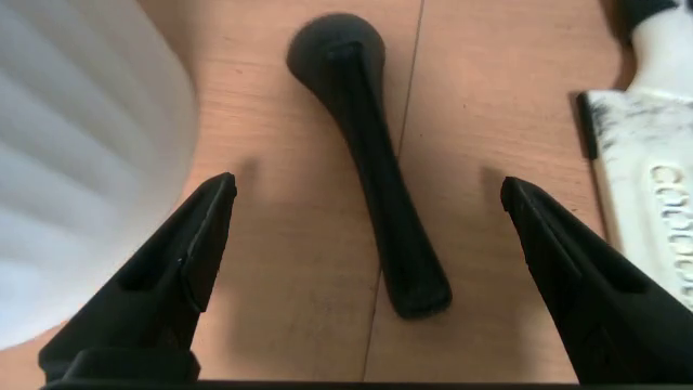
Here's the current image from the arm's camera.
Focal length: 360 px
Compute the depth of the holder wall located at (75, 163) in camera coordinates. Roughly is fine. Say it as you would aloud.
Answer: Eleven centimetres
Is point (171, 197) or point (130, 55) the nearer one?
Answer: Point (130, 55)
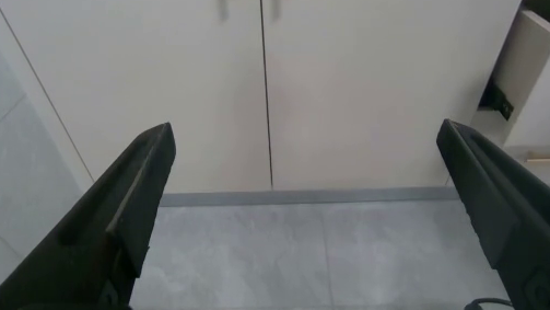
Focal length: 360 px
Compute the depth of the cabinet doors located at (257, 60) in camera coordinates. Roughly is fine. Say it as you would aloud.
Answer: Sixty-two centimetres
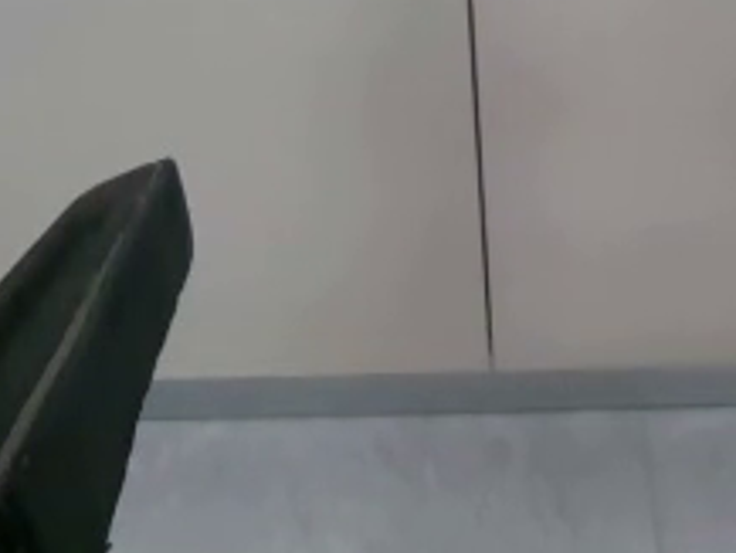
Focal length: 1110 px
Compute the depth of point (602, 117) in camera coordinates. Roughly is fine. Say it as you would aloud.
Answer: Sixty-eight centimetres
